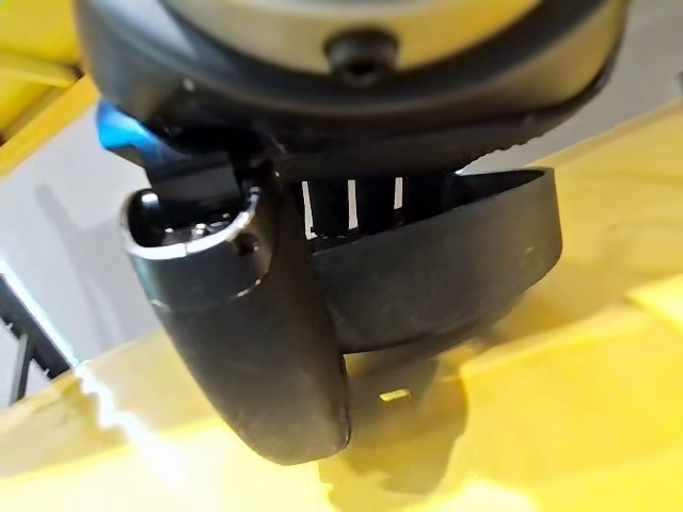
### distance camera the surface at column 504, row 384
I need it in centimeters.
9.6 cm

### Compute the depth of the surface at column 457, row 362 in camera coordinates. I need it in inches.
4.4 in

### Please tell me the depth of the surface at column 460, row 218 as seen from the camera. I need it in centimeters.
7.2 cm

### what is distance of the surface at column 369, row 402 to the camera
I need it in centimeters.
11.4 cm

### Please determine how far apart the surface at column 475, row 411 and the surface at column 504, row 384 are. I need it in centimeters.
1.2 cm

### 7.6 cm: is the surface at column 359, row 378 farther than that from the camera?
yes

